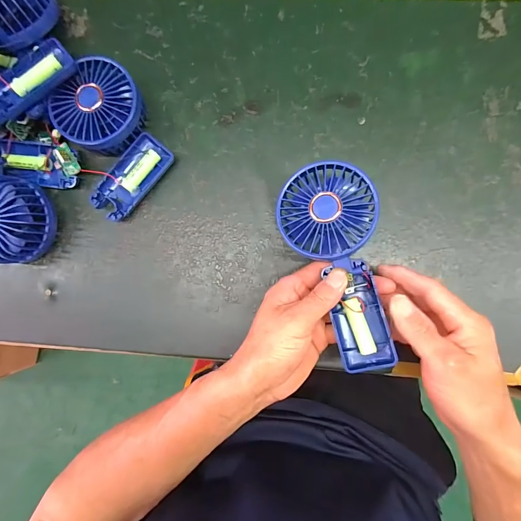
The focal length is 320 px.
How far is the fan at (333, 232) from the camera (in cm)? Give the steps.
Edge pixels: (323, 161), (348, 373)
True size ≈ 18.8 cm
Size in the image = √((348 - 323)² + (373 - 161)²) = 213 px
Depth = focal length · true size / size in the image = 320 · 18.8 / 213 = 28.2 cm
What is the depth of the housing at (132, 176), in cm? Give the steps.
Edge pixels: (155, 138), (96, 208)
True size ≈ 9.7 cm
Size in the image = √((155 - 96)² + (208 - 138)²) = 92 px
Depth = focal length · true size / size in the image = 320 · 9.7 / 92 = 33.7 cm
